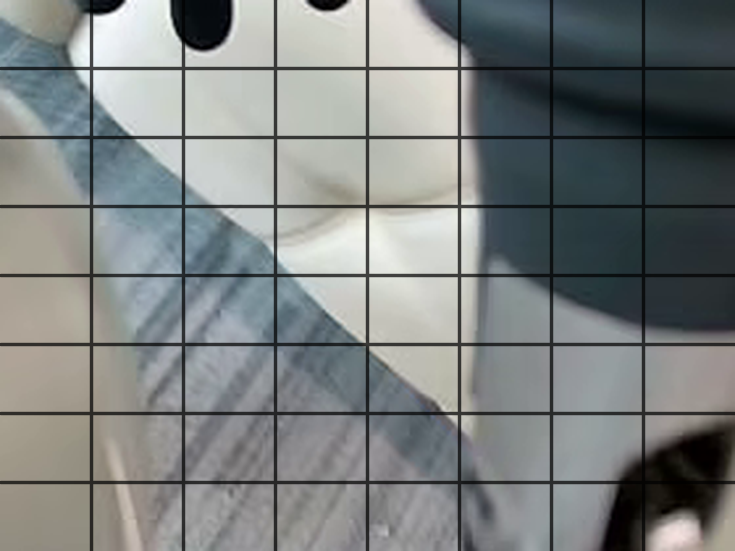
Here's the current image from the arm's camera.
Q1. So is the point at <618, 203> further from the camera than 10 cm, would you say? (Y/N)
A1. N

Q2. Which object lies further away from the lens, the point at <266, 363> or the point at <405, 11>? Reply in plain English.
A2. Farther: the point at <266, 363>

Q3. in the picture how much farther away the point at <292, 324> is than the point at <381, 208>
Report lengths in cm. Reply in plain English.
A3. It's 25.6 cm deeper.

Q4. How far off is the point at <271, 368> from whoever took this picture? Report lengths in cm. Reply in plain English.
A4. Estimated at 69.1 cm.

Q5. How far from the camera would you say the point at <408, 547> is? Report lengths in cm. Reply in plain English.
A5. The camera is 74.8 cm from the point at <408, 547>.

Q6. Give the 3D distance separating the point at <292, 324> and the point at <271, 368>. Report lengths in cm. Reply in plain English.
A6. That's roughly 4.2 cm.

